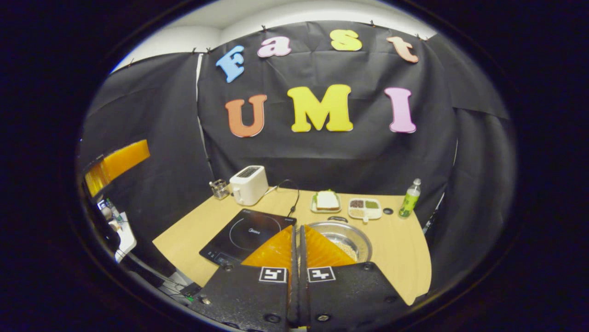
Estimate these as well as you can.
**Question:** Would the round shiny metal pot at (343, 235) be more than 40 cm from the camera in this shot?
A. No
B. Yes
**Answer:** B

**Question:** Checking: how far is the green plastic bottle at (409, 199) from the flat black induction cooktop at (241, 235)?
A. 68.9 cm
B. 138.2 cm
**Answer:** A

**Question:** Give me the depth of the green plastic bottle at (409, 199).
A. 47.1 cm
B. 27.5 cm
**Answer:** A

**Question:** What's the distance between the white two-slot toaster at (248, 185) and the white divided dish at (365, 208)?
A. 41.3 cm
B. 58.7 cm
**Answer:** B

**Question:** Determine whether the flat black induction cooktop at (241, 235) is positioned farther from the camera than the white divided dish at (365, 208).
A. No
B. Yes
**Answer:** A

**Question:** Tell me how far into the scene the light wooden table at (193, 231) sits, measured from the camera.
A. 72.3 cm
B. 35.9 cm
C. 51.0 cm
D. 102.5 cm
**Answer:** C

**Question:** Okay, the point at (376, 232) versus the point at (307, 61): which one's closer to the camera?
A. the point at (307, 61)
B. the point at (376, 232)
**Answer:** B

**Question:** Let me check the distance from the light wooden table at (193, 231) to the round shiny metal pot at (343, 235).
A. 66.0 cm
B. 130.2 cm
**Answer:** A

